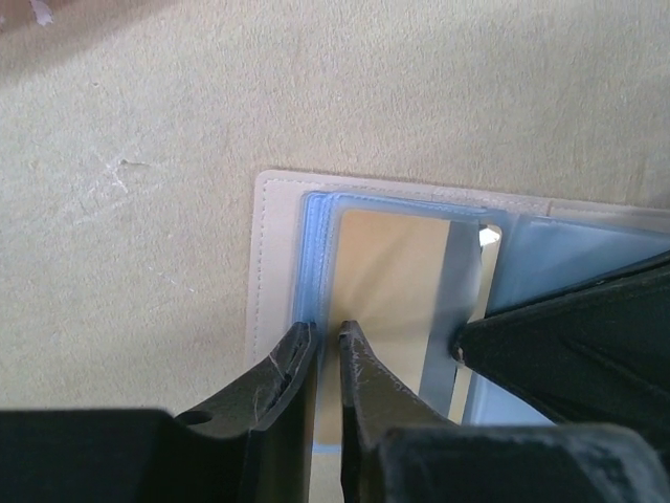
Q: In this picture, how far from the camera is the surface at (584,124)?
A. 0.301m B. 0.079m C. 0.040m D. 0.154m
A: D
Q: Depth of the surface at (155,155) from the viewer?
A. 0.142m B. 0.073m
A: A
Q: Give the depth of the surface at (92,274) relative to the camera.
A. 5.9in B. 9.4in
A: A
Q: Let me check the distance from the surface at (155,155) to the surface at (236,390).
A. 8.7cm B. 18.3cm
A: A
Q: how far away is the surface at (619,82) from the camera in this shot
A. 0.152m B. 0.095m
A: A
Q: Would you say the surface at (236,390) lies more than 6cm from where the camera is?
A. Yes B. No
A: A
